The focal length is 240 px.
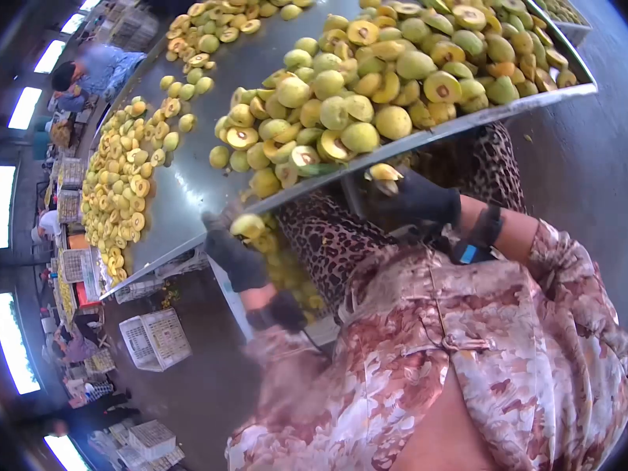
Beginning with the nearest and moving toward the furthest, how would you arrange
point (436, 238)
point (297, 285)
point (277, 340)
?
point (277, 340) → point (436, 238) → point (297, 285)

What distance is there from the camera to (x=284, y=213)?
538 mm

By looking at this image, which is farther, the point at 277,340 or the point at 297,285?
the point at 297,285

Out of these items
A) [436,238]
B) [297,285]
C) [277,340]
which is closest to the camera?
[277,340]

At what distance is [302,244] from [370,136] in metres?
0.270

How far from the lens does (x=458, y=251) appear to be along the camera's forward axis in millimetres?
306

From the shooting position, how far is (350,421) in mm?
128

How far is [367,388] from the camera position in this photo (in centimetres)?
14.4

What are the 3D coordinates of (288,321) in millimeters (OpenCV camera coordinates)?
(-41, 135, 359)

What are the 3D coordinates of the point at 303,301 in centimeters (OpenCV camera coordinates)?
(-4.1, 24.8, 89.3)

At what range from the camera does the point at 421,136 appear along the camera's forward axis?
35.4 centimetres

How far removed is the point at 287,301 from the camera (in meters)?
0.361

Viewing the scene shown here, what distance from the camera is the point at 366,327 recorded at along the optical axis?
0.707ft

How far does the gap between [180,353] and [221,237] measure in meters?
1.186

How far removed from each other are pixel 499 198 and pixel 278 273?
723 mm

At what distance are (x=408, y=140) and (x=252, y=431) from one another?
0.452 m

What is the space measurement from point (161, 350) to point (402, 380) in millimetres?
1358

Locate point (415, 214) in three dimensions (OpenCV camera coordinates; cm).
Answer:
(14.3, -2.9, 31.7)

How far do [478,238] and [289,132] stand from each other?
14.77 inches

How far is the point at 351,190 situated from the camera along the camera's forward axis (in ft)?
1.933

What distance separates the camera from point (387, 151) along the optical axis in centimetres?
37.6
